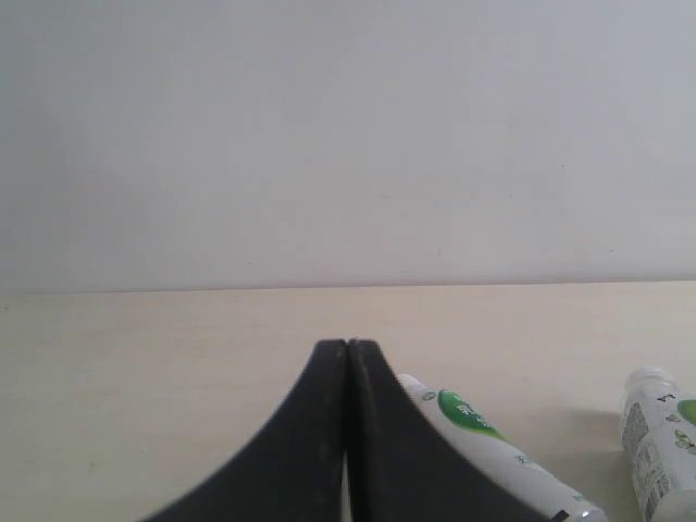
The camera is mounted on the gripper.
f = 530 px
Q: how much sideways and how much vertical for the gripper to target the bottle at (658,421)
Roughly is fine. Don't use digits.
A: Right twenty-two centimetres; down eighteen centimetres.
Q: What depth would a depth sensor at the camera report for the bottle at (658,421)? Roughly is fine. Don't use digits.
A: Thirty-eight centimetres.
